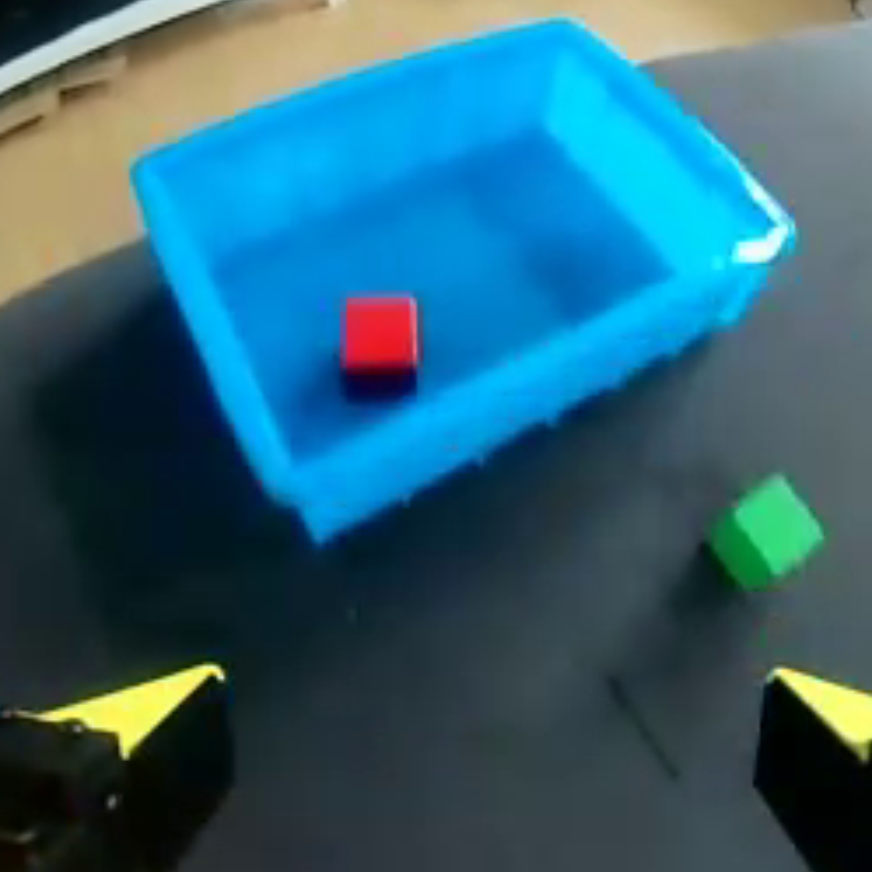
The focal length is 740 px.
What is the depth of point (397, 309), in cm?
28.6
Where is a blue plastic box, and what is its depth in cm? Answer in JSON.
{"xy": [509, 176], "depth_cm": 36.8}
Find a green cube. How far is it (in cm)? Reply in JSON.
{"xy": [765, 534], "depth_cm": 26.1}
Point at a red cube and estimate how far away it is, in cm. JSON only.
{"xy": [376, 323], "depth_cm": 28.2}
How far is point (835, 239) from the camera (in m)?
0.377
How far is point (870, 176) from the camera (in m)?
0.410
